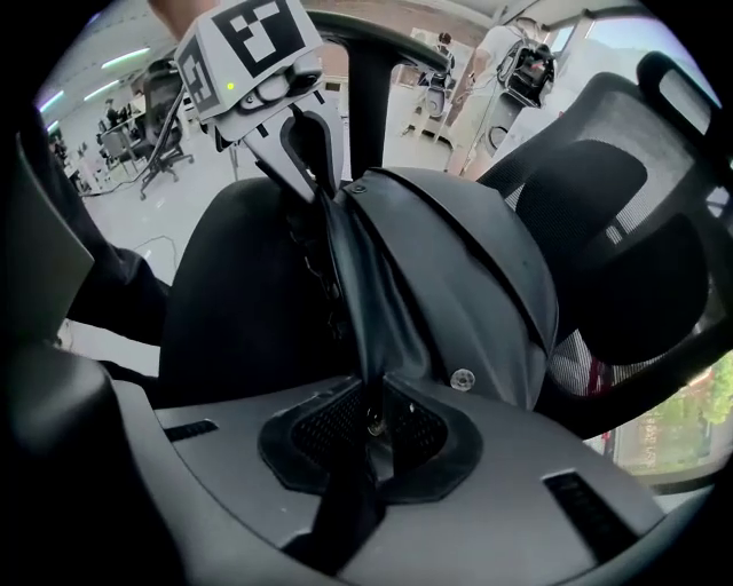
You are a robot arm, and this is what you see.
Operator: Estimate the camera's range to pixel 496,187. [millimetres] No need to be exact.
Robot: 250 mm
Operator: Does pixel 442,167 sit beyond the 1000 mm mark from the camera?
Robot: yes
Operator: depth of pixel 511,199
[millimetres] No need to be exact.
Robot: 241 mm
